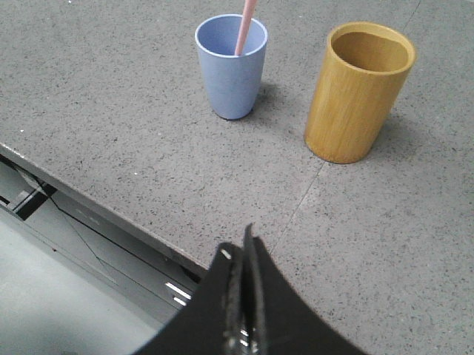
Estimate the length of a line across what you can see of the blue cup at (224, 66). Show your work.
Actual span ~ 6.9 cm
Edge pixels: (202, 71), (264, 60)
Span in the image = sqrt((264 - 202)**2 + (71 - 60)**2) = 63 px
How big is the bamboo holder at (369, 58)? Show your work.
Actual span ~ 14.8 cm
Edge pixels: (317, 155), (382, 26)
Span in the image = sqrt((382 - 317)**2 + (155 - 26)**2) = 144 px
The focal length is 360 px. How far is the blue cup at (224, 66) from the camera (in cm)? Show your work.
Distance = focal length * actual span / span in the image = 360 * 6.9 / 63 = 39.4 cm
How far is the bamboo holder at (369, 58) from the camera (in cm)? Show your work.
Distance = focal length * actual span / span in the image = 360 * 14.8 / 144 = 37.0 cm
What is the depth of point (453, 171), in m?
0.42
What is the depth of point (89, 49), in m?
0.55
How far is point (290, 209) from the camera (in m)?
0.39
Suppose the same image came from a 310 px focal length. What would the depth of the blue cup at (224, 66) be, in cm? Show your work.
Distance = focal length * actual span / span in the image = 310 * 6.9 / 63 = 34.0 cm
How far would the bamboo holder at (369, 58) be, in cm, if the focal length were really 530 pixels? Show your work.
Distance = focal length * actual span / span in the image = 530 * 14.8 / 144 = 54.5 cm
